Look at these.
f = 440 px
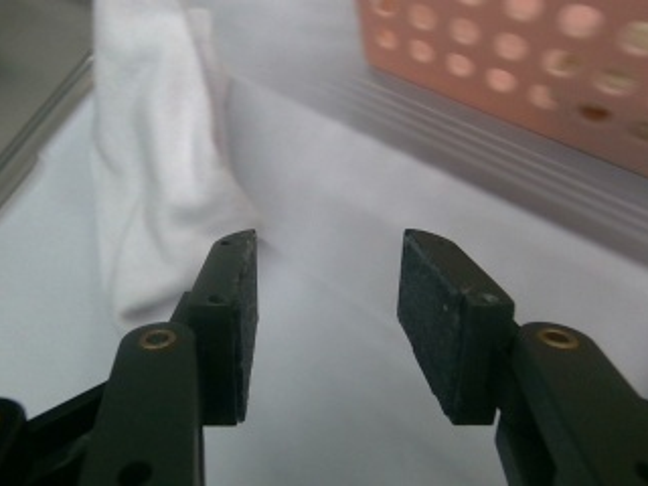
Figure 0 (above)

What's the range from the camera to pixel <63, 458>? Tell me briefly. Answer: Roughly 5.8 centimeters.
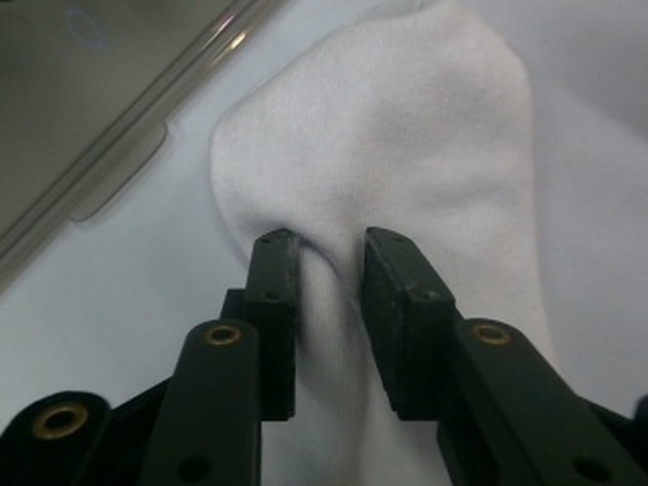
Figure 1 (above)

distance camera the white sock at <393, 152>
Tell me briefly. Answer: 9.9 centimeters from the camera.
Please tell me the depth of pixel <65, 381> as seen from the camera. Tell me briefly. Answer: Approximately 12.3 centimeters.
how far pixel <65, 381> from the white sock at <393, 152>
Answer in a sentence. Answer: That's roughly 11.2 centimeters.
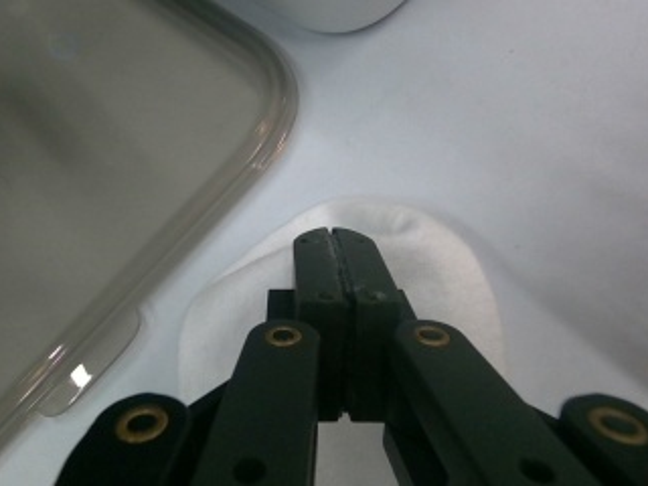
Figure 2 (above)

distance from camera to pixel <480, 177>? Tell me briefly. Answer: Approximately 13.4 centimeters.
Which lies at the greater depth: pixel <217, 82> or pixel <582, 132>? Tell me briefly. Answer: Pixel <217, 82>, I'd say.
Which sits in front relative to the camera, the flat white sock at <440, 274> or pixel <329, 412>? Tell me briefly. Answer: Looks like pixel <329, 412>.
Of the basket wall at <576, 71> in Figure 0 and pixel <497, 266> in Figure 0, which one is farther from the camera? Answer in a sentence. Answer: Pixel <497, 266> in Figure 0 is farther.
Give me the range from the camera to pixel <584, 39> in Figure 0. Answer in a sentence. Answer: I'd say 12.2 centimeters.
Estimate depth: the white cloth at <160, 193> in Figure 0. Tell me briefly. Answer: About 14.3 centimeters.
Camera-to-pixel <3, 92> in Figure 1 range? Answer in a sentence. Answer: I'd estimate 15.7 centimeters.
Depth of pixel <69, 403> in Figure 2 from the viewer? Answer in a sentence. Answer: I'd say 13.2 centimeters.
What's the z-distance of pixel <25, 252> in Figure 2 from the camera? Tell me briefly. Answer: Roughly 15.1 centimeters from the viewpoint.
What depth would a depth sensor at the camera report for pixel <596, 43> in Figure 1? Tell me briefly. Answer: Approximately 12.5 centimeters.
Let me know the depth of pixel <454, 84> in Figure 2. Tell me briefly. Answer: Around 14.4 centimeters.
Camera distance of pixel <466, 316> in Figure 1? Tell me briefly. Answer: Roughly 9.5 centimeters from the viewpoint.
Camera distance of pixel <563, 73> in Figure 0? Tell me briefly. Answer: 13.5 centimeters.
